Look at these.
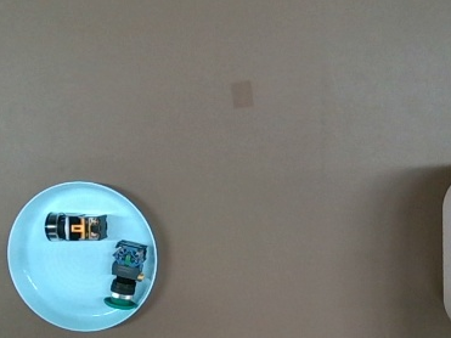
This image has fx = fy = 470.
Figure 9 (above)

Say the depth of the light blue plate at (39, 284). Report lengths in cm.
57.3

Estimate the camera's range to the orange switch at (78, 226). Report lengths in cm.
54.0

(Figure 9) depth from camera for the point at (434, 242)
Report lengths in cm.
56.0

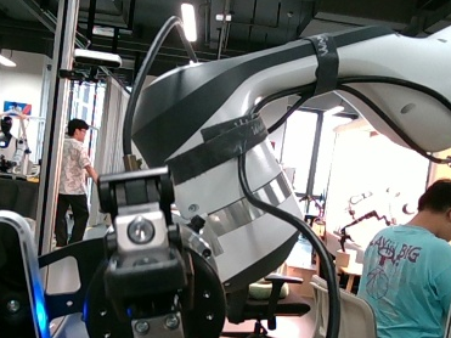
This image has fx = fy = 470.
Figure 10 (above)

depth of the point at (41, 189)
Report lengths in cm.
126.0

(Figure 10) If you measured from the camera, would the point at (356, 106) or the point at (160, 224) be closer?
point at (160, 224)

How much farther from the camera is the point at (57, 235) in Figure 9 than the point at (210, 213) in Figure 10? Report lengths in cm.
17.6

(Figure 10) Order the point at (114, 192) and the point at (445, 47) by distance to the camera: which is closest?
point at (114, 192)

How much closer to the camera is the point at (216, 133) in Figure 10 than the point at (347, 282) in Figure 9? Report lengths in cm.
18.6

